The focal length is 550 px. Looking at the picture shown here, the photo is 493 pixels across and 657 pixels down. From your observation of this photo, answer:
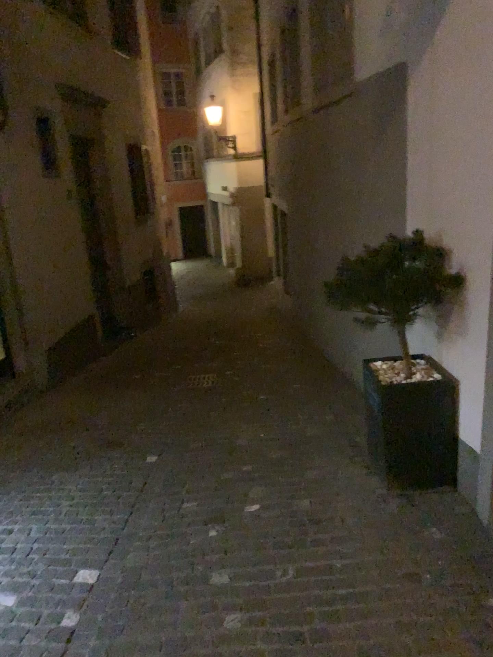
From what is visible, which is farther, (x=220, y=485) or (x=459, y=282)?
(x=220, y=485)

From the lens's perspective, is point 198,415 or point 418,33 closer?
point 418,33

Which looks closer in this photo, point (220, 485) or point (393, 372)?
point (393, 372)

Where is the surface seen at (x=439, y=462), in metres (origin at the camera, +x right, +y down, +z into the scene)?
(1.15, 0.83, 3.23)

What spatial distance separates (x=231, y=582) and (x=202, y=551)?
0.31 meters

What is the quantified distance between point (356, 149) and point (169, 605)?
3.69 m

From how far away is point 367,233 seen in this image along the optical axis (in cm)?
447

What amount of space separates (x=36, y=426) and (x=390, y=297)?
11.1ft

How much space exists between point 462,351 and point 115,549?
2.16 meters

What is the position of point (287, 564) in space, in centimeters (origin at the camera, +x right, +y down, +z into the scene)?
(20, 117, 263)

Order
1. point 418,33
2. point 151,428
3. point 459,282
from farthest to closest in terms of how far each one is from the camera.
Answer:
point 151,428
point 418,33
point 459,282

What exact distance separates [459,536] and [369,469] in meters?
0.88

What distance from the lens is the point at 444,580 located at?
2.41 m

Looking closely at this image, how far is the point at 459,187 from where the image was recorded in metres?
2.82

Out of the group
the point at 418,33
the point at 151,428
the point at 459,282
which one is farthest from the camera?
the point at 151,428

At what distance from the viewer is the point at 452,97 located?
110 inches

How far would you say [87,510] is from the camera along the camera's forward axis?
3.32 metres

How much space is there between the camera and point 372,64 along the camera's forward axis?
13.3 feet

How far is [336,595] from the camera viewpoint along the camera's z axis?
2.38m

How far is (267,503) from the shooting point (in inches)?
128

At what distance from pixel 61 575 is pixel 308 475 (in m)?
1.62

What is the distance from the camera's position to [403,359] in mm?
3271

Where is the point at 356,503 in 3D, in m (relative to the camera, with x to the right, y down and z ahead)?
(0.64, 1.05, 3.15)
